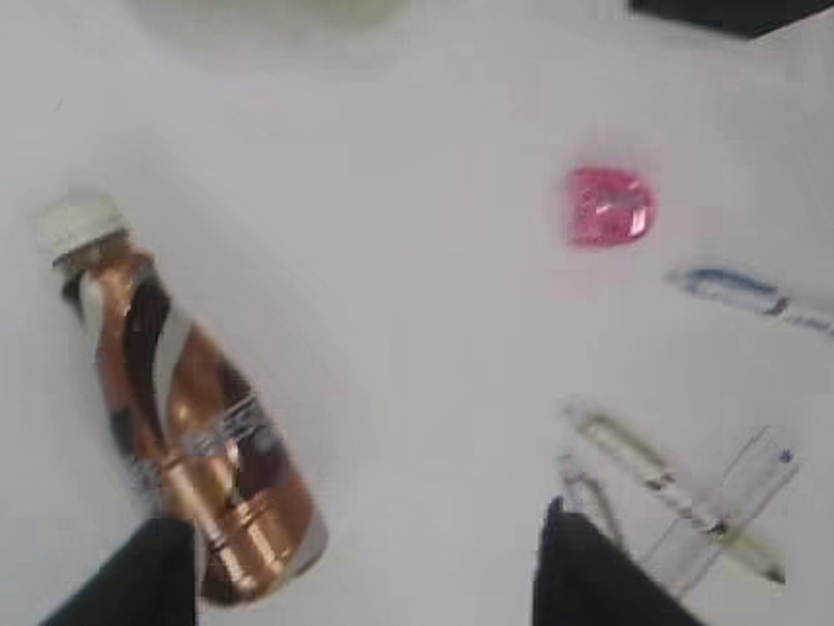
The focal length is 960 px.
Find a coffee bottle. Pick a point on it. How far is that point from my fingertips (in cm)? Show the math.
Where the fingertips would meet: at (368, 582), depth ~ 12.0 cm
Coffee bottle: at (184, 431), depth ~ 34.1 cm
Forward = object depth - fingertip depth = 34.1 - 12.0 = 22.1 cm
Right of the fingertips ~ -6.1 cm
Down from the fingertips ~ 0.5 cm
Distance = sqrt(forward**2 + right**2 + down**2) = sqrt(22.1**2 + (-6.1)**2 + 0.5**2) = 22.9 cm
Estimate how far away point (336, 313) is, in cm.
41.5
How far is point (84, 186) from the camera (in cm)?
38.6
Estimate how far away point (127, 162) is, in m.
0.391
